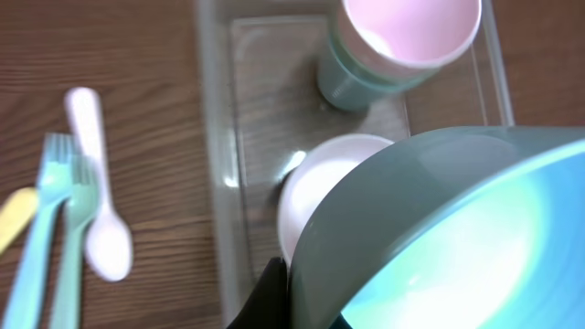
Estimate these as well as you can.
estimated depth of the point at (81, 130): 23.9cm.
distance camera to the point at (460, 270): 10.6cm.
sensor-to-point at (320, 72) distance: 25.6cm.
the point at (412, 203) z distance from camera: 6.0cm.
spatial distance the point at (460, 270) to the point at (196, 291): 20.8cm.
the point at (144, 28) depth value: 26.3cm.
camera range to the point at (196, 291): 24.5cm.
